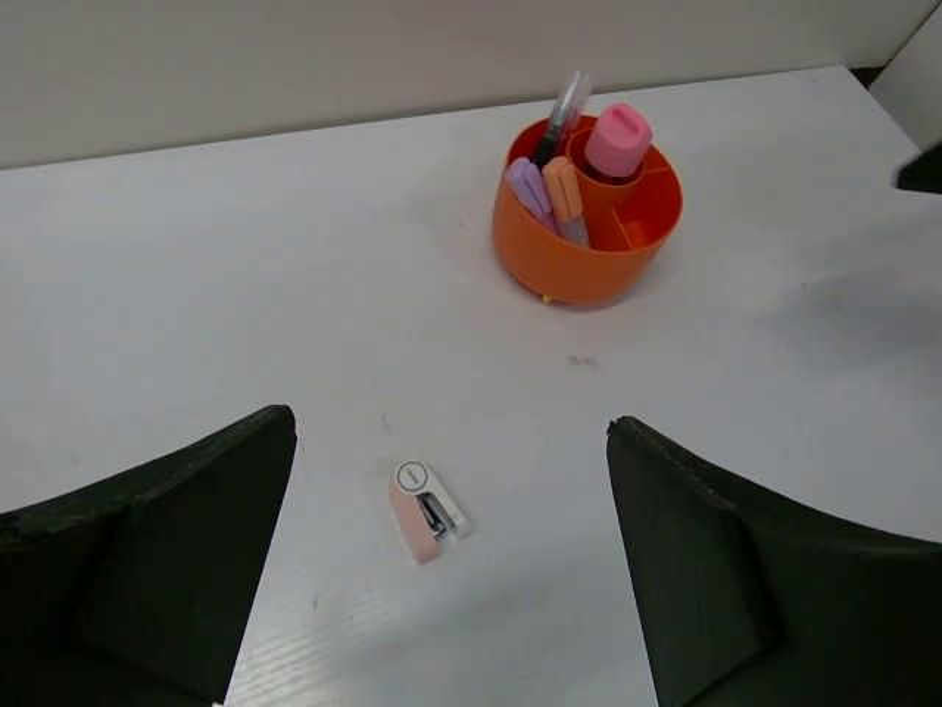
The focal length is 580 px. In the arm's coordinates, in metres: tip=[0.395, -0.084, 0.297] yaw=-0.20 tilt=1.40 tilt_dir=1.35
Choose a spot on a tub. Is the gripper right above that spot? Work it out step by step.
Tub: at (582, 265)
Spot straight below the gripper: (399, 584)
Error right in the image ≈ 0.122 m
Error up in the image ≈ 0.227 m
Image right, in the arm's axes = (cos(yaw), sin(yaw)) = (cos(-0.20), sin(-0.20)) = (0.980, -0.199)
Image up, in the arm's axes = (-sin(yaw), cos(yaw)) = (0.199, 0.980)
Move = error right × image right + error up × image up = 0.122 × (0.980, -0.199) + 0.227 × (0.199, 0.980) = (0.165, 0.198) m
Target = tip + move = (0.395, -0.084) + (0.165, 0.198) = (0.560, 0.114) m
Distance to move = √(0.165² + 0.198²) = 0.258 m
Lined up (within 0.02 m)? 0.258 ≥ 0.02, so no
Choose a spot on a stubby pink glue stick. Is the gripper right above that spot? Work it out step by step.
Stubby pink glue stick: at (621, 139)
Spot straight below the gripper: (399, 584)
Error right in the image ≈ 0.129 m
Error up in the image ≈ 0.278 m
Image right, in the arm's axes = (cos(yaw), sin(yaw)) = (cos(-0.20), sin(-0.20)) = (0.980, -0.199)
Image up, in the arm's axes = (-sin(yaw), cos(yaw)) = (0.199, 0.980)
Move = error right × image right + error up × image up = 0.129 × (0.980, -0.199) + 0.278 × (0.199, 0.980) = (0.182, 0.247) m
Target = tip + move = (0.395, -0.084) + (0.182, 0.247) = (0.577, 0.163) m
Distance to move = √(0.182² + 0.247²) = 0.307 m
Lined up (within 0.02 m)? 0.307 ≥ 0.02, so no
